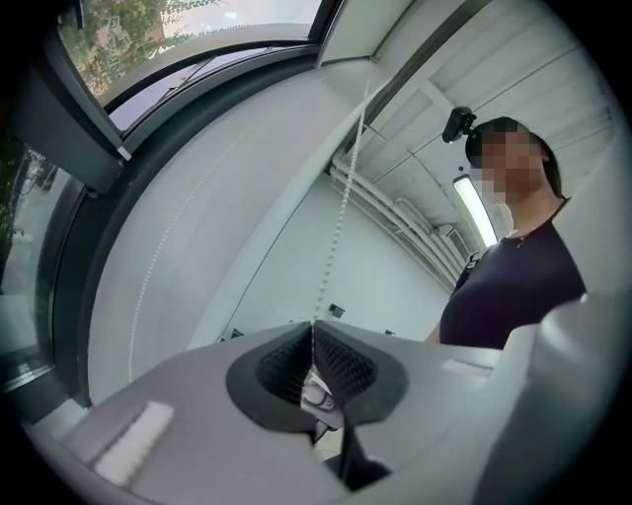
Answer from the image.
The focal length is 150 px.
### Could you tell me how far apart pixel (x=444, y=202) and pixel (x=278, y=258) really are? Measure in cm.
About 226 centimetres.

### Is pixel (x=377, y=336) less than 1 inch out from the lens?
No.

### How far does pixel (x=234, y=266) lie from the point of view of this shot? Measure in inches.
9 inches or so.

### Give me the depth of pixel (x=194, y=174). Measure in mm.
202 millimetres from the camera.

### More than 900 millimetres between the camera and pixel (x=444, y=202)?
Yes.

